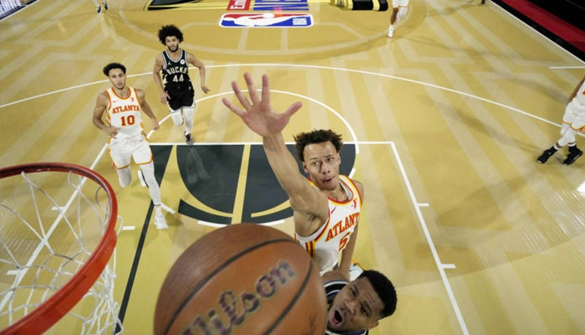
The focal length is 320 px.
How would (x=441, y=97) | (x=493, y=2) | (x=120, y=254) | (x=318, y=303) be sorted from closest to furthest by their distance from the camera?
(x=318, y=303), (x=120, y=254), (x=441, y=97), (x=493, y=2)

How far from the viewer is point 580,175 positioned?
15.4 feet

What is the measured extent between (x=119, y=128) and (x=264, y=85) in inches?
108

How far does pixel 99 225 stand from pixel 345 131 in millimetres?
3833

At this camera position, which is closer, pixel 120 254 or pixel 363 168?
pixel 120 254

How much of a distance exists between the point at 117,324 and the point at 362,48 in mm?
7621

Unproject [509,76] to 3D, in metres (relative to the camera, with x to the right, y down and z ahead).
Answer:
(4.78, -2.00, 6.96)

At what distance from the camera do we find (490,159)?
4965mm

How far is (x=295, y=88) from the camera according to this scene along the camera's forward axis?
6.52 metres

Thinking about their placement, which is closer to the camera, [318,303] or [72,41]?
[318,303]

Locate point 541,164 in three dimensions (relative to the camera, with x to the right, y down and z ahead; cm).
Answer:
(382, -4, 486)

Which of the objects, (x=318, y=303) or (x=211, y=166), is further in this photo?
(x=211, y=166)

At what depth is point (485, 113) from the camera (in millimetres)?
5914

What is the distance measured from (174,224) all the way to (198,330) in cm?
298

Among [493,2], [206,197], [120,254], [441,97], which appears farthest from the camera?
[493,2]

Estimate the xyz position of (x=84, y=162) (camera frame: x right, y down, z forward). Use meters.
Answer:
(-3.14, -0.07, 4.78)

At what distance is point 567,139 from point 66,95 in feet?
28.8

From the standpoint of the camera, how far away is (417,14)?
32.5 ft

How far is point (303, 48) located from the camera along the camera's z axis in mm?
8047

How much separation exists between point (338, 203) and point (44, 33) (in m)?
10.4

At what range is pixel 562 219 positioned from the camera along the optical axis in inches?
161

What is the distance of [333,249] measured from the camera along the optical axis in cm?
241

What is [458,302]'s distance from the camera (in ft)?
10.7
